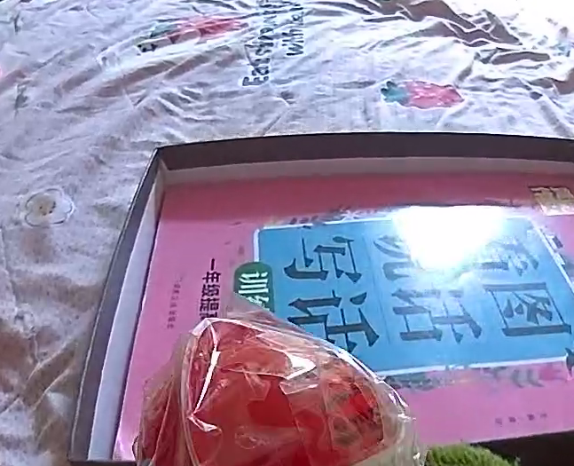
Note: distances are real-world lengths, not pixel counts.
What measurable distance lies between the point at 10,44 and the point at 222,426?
680 millimetres

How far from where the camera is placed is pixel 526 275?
27.5 centimetres

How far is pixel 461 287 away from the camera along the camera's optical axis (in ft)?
0.88

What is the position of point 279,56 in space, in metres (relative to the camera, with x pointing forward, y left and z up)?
(0.520, 0.007, 0.175)

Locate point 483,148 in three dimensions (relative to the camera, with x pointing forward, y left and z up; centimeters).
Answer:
(35.2, -13.1, 6.1)

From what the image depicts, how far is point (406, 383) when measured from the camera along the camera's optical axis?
0.724 feet

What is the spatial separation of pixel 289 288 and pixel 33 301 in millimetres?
139

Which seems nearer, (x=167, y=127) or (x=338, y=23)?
(x=167, y=127)

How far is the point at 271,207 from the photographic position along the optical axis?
1.089 ft

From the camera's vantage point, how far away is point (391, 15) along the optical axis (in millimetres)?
635

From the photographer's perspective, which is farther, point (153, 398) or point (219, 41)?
point (219, 41)

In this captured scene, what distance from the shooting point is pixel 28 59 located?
551 mm

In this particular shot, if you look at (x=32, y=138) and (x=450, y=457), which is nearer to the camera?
(x=450, y=457)

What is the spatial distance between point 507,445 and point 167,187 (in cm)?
26.2

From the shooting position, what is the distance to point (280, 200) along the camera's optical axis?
339 mm

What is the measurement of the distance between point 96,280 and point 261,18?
435mm

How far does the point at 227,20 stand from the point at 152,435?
1.959 ft

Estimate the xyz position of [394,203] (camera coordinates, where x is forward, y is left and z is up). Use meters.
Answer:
(0.332, -0.065, 0.019)

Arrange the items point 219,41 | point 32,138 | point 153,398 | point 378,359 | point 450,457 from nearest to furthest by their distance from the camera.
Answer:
1. point 153,398
2. point 450,457
3. point 378,359
4. point 32,138
5. point 219,41

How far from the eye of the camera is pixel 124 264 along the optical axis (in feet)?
0.86

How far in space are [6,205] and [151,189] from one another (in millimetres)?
105

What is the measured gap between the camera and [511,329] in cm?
24.3

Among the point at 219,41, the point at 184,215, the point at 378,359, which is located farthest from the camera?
the point at 219,41
